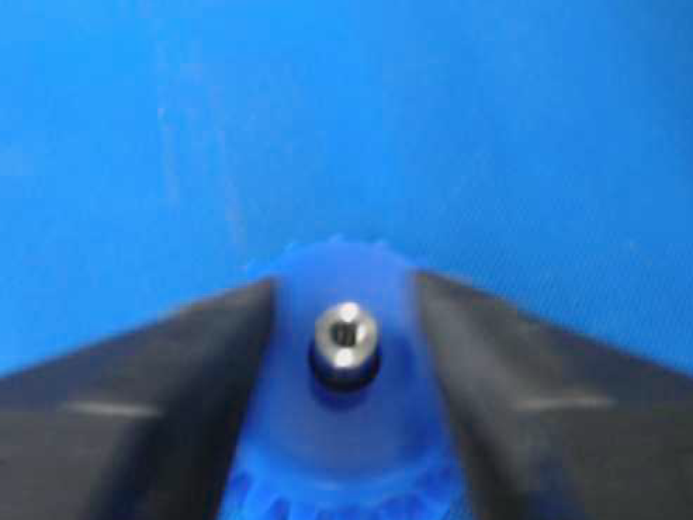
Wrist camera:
Taking depth into account, the surface at <574, 135> and the shaft seen at <345, 329> are 10.7 centimeters apart.
The estimated distance from the small gear seen at <339, 391> to the surface at <361, 506> is 2.2 centimeters.
From the lens, the small gear seen at <339, 391> is about 16.7 centimeters away.
In this photo, of the surface at <86, 47> and the shaft seen at <345, 329>, the one closer to the camera is the shaft seen at <345, 329>.
